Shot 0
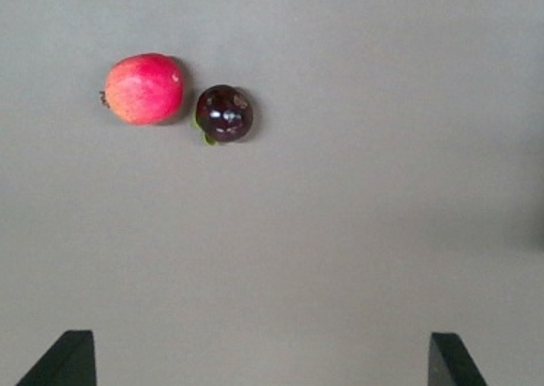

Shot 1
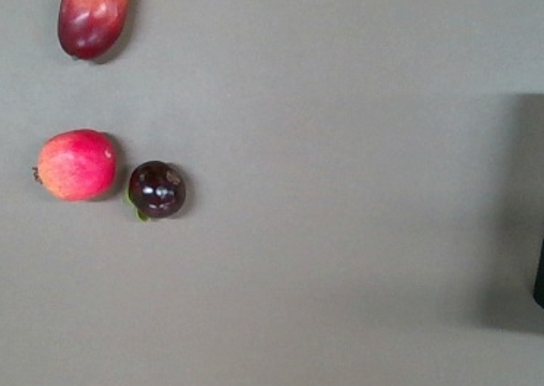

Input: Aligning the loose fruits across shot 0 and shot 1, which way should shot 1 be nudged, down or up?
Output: Up.
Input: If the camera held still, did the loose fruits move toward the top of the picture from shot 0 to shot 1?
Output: No.
